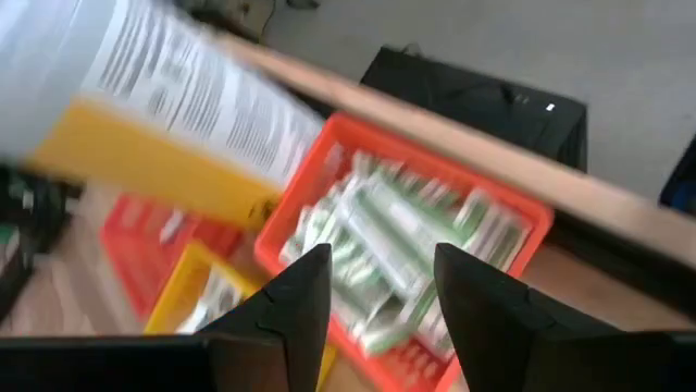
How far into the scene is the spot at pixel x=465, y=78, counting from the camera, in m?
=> 0.658 m
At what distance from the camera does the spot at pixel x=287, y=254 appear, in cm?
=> 23.9 cm
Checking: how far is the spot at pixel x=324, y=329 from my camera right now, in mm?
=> 92 mm
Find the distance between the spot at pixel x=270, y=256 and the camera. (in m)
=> 0.240 m
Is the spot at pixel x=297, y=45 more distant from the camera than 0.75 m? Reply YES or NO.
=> YES
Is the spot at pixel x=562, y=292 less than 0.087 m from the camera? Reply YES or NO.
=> NO
